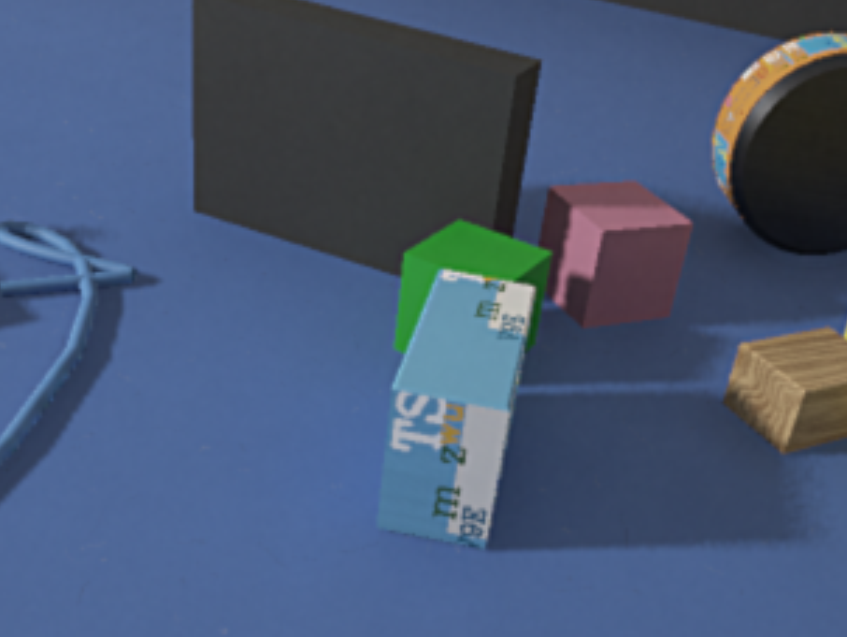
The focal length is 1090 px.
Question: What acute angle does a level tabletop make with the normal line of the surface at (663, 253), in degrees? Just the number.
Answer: 0

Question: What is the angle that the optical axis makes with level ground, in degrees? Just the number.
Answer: 29

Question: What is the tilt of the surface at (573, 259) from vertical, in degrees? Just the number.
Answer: 0

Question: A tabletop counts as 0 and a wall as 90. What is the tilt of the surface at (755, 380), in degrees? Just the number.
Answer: 89

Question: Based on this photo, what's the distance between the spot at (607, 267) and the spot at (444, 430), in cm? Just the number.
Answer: 13.2

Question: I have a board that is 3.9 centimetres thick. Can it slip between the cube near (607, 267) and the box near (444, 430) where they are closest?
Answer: Yes

